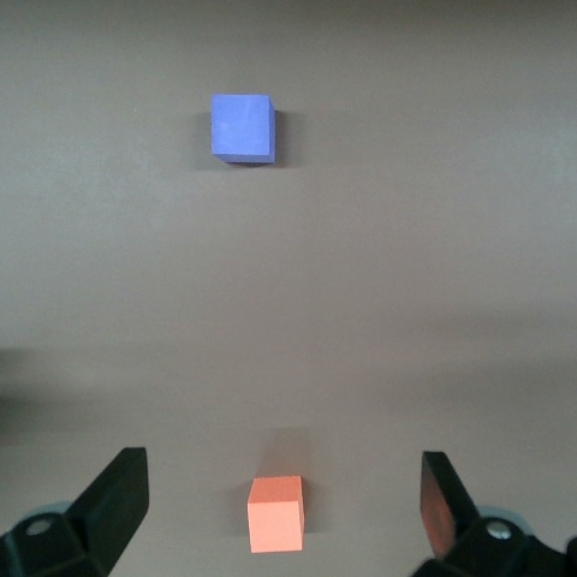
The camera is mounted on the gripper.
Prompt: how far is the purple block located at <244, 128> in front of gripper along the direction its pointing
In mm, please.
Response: About 336 millimetres

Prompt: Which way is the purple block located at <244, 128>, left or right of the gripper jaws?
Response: Left

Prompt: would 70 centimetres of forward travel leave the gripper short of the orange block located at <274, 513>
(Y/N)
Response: N

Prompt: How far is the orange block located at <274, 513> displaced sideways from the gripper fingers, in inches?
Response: Left 1.5 inches

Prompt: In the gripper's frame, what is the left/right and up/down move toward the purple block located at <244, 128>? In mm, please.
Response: Left 62 millimetres; up 188 millimetres

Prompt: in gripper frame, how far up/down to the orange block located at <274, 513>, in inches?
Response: Down 9.6 inches

